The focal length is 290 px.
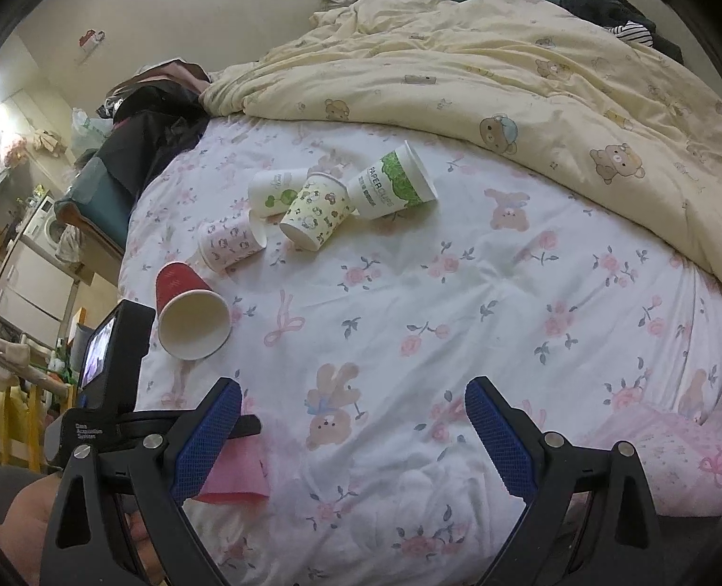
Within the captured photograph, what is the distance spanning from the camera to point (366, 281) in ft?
0.962

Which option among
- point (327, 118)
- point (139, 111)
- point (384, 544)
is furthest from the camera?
point (139, 111)

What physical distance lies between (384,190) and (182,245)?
0.356 meters

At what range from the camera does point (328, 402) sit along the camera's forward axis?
0.775ft

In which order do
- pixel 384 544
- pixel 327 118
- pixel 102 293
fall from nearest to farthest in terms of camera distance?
1. pixel 384 544
2. pixel 327 118
3. pixel 102 293

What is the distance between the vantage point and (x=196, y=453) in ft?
0.226

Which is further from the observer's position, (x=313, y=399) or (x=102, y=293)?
(x=102, y=293)

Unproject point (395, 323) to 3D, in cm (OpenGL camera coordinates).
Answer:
(3.1, -2.8, -26.0)

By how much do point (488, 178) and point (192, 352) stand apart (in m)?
0.396

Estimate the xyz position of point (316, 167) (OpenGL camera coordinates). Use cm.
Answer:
(-6.8, 19.7, -42.1)

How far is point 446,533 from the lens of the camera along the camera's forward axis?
0.484 feet

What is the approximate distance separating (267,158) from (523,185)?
1.440ft

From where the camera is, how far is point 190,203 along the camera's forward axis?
0.485m

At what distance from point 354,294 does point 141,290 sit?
37.8cm

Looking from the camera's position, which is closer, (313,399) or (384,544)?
(384,544)

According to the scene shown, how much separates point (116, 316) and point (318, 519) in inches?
8.28

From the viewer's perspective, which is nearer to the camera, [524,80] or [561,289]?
[561,289]

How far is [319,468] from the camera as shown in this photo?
201mm

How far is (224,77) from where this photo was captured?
735mm

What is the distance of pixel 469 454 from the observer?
0.184 m

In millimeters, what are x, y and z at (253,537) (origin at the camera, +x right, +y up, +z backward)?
(-92, -214, -172)

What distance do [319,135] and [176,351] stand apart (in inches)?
16.60

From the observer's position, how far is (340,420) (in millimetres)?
223
